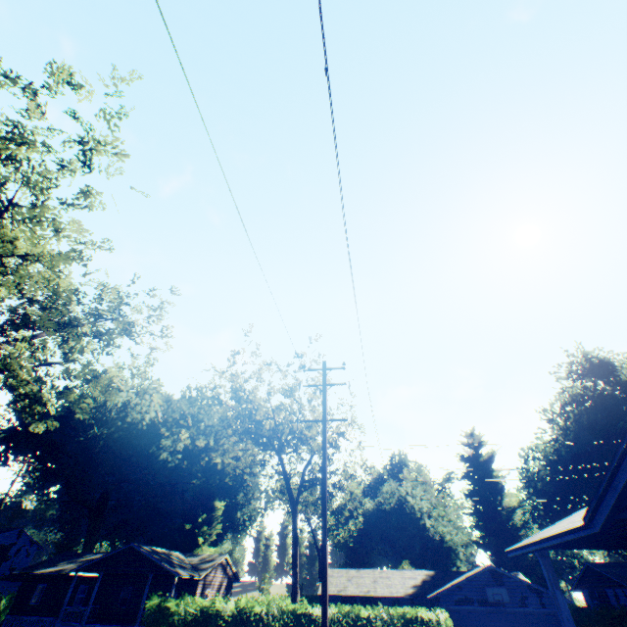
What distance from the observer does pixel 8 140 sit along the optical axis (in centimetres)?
1201

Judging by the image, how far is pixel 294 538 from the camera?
33.4 m

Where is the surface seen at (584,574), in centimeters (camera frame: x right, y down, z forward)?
(3038, 2928, 3516)

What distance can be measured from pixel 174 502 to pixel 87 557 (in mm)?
14299

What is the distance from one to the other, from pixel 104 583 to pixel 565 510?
5861cm

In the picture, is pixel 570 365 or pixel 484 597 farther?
pixel 570 365

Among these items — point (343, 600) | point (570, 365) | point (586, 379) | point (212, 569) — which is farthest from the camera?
point (570, 365)

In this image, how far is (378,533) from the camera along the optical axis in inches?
2335

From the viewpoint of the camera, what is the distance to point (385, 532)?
191 feet

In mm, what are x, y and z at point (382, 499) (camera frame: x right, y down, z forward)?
(13611, 36586, 61781)

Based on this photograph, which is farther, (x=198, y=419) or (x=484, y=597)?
(x=198, y=419)

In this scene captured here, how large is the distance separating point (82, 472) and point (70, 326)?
1707 inches

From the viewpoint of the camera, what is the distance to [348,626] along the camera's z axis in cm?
1959

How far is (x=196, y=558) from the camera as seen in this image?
117ft

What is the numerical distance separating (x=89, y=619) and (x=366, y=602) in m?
27.1

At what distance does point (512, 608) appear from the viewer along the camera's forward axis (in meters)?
25.8

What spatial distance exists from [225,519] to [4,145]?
7388cm

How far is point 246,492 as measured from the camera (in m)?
63.8

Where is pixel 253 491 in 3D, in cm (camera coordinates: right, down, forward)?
(-1238, 3655, 6444)

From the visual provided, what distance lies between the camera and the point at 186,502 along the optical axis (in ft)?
181

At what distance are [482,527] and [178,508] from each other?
158ft

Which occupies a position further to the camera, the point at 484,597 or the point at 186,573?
the point at 186,573

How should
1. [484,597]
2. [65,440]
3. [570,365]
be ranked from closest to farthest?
[484,597]
[570,365]
[65,440]
